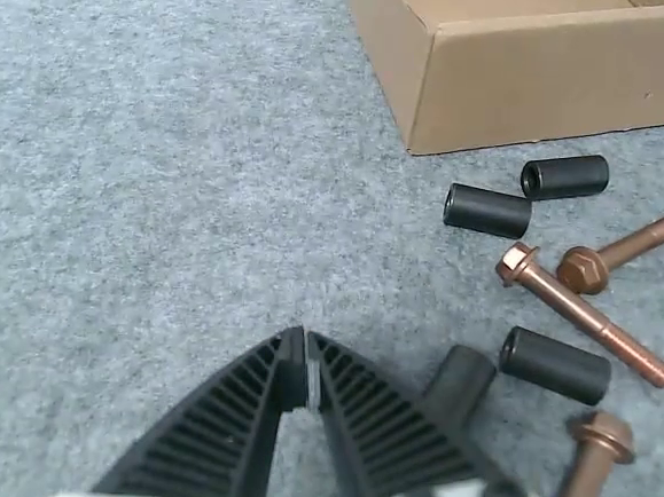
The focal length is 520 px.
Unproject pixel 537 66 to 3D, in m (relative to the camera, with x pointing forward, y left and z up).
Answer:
(0.222, -0.087, 0.077)

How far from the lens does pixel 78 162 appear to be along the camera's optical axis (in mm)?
243

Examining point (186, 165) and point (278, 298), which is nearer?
point (278, 298)

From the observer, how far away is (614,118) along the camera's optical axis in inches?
10.09

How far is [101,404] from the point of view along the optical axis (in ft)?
0.595

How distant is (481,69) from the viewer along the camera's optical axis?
0.218 meters

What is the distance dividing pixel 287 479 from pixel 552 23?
198 mm

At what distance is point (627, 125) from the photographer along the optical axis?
263 mm

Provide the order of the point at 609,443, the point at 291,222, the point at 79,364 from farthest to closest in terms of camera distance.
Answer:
the point at 291,222 → the point at 79,364 → the point at 609,443

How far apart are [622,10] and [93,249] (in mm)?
238

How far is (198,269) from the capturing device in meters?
0.213

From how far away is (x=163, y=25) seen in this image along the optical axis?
0.305 metres

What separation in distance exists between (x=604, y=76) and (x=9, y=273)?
0.264 m

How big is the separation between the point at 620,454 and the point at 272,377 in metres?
0.127

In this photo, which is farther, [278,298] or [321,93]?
[321,93]

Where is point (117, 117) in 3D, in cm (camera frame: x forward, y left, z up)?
(26.0, 10.7, 6.5)

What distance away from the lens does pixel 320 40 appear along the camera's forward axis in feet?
1.002

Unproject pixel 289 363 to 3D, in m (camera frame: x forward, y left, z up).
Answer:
(0.116, 0.010, -0.026)

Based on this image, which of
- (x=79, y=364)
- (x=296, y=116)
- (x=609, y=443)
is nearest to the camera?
(x=609, y=443)

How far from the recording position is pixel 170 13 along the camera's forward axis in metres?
0.313

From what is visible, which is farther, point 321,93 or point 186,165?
point 321,93

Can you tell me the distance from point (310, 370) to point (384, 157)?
6.24 inches

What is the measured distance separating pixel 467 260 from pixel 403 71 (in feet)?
0.305
